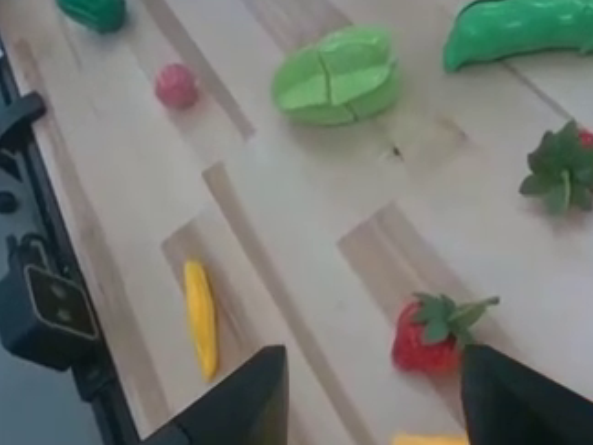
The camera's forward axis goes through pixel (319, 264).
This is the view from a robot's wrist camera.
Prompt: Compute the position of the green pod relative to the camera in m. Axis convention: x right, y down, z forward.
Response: (0.109, -0.122, 0.301)

